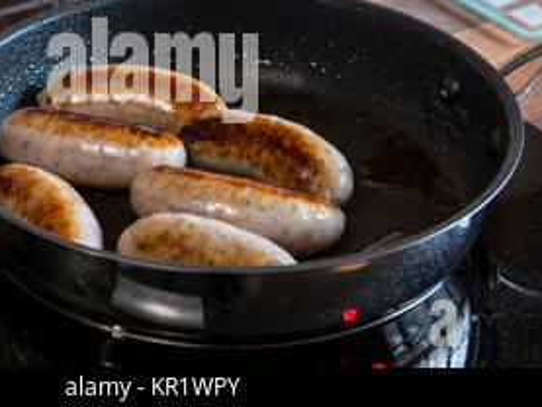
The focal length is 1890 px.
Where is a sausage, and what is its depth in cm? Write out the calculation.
Position in the image: (241, 206)
Opposite edges: (134, 180), (343, 227)
Apparent size = sqrt((343 - 134)**2 + (227 - 180)**2) = 214 px
Real size ~ 9.8 cm
Depth = focal length * real size / apparent size = 1890 * 9.8 / 214 = 86.6 cm
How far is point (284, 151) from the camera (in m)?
0.908
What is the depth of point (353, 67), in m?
1.006
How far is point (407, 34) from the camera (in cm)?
97.7
